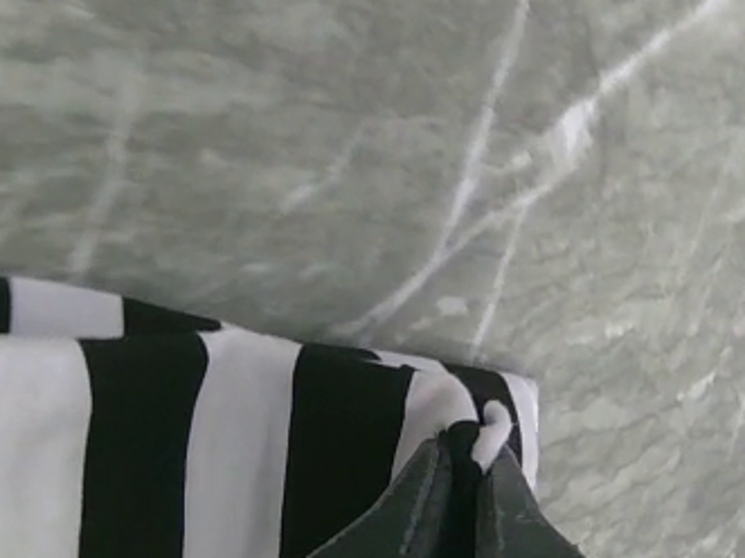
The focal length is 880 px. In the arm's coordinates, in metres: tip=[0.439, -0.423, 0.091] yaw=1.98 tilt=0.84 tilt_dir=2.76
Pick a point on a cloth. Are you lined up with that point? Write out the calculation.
Cloth: pixel (127, 464)
Spot straight below the gripper: (328, 376)
Error right in the picture ≈ -0.042 m
Error up in the picture ≈ -0.010 m
Picture right, in the arm's axes = (cos(yaw), sin(yaw)) = (cos(1.98), sin(1.98)) = (-0.398, 0.917)
Picture up, in the arm's axes = (-sin(yaw), cos(yaw)) = (-0.917, -0.398)
Move = error right · picture right + error up · picture up = -0.042 · (-0.398, 0.917) + (-0.010) · (-0.917, -0.398) = (0.026, -0.035) m
Target = tip + move = (0.439, -0.423) + (0.026, -0.035) = (0.465, -0.458) m
Distance to move = √(0.026² + (-0.035)²) = 0.044 m
Lined up (within 0.02 m)? 0.044 ≥ 0.02, so no
